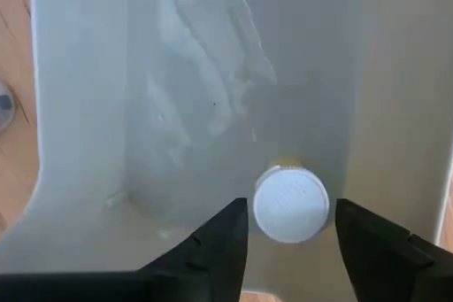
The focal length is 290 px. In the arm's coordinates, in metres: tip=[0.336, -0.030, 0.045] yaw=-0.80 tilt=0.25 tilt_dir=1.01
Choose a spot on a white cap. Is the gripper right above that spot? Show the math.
White cap: at (290, 204)
Spot straight below the gripper: (296, 209)
Error right in the image ≈ -0.001 m
Error up in the image ≈ 0.003 m
Image right, in the arm's axes = (cos(yaw), sin(yaw)) = (cos(-0.80), sin(-0.80)) = (0.697, -0.717)
Image up, in the arm's axes = (-sin(yaw), cos(yaw)) = (0.717, 0.697)
Move = error right × image right + error up × image up = -0.001 × (0.697, -0.717) + 0.003 × (0.717, 0.697) = (0.001, 0.003) m
Goal = tip + move = (0.336, -0.030) + (0.001, 0.003) = (0.337, -0.027) m
Length of the move = √(0.001² + 0.003²) = 0.003 m
Lined up (within 0.02 m)? 0.003 < 0.02, so yes
